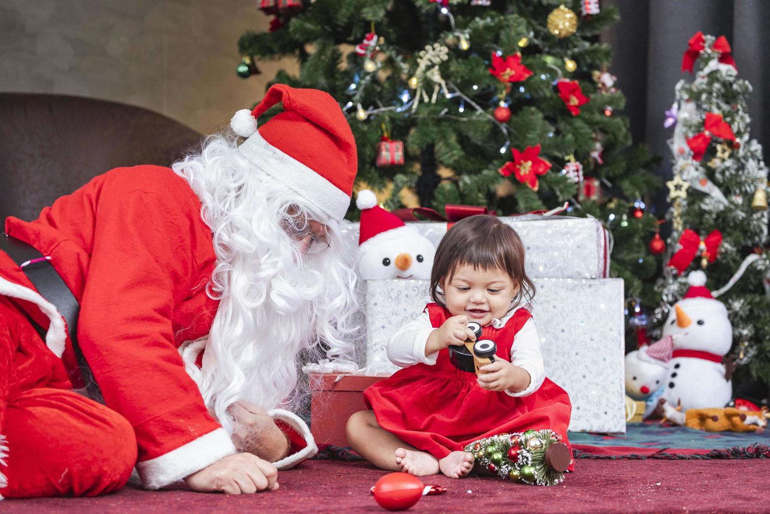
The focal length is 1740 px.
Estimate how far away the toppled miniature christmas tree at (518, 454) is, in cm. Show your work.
Edge pixels: (465, 450), (570, 450)
Actual span ~ 17.8 cm
Span in pixels = 570 - 465 = 105 px
Depth = focal length * actual span / span in pixels = 1740 * 17.8 / 105 = 295.0 cm
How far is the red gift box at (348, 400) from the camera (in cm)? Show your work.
Edge pixels: (309, 378), (385, 378)
Actual span ~ 14.7 cm
Span in pixels = 385 - 309 = 76 px
Depth = focal length * actual span / span in pixels = 1740 * 14.7 / 76 = 336.6 cm
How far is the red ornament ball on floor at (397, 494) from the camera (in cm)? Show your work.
Edge pixels: (371, 491), (423, 491)
Actual span ~ 8.0 cm
Span in pixels = 423 - 371 = 52 px
Depth = focal length * actual span / span in pixels = 1740 * 8.0 / 52 = 267.7 cm
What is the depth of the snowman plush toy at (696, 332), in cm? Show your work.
Edge pixels: (697, 270), (696, 408)
Actual span ~ 31.9 cm
Span in pixels = sqrt((697 - 696)**2 + (408 - 270)**2) = 138 px
Depth = focal length * actual span / span in pixels = 1740 * 31.9 / 138 = 402.2 cm
